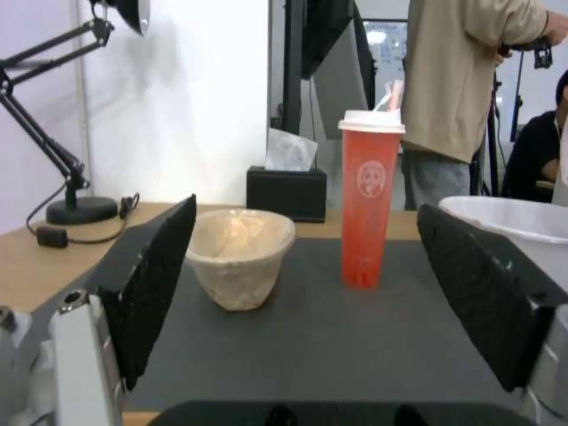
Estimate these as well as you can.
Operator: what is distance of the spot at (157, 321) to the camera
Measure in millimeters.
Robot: Around 98 mm.
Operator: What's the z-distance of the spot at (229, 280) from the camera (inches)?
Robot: The camera is 12.4 in from the spot at (229, 280).
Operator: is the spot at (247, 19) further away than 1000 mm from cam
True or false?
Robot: False
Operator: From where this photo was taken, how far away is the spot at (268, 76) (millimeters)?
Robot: About 847 mm from the camera.
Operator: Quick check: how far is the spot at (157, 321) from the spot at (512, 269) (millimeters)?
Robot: It comes to 110 mm.
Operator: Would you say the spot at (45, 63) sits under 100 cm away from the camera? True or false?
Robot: True
